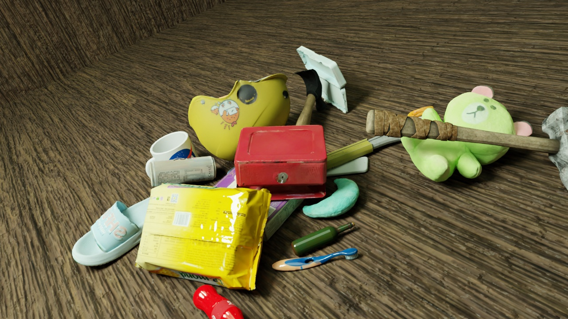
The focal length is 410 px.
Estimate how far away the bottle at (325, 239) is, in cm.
64.3
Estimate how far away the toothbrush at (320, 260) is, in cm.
61.8
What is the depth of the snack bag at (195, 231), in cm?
65.8
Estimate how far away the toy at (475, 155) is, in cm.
68.7
